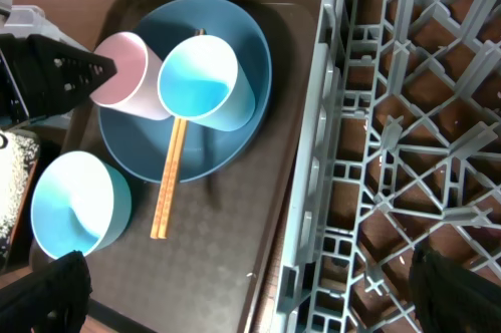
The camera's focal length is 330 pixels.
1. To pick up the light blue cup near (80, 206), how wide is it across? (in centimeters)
12.1 cm
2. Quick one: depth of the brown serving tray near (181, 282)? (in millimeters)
344 mm
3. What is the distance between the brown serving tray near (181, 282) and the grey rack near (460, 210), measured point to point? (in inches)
10.5 in
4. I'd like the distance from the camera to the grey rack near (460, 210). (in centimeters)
24.3 cm
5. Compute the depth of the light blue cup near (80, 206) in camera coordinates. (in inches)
16.1 in
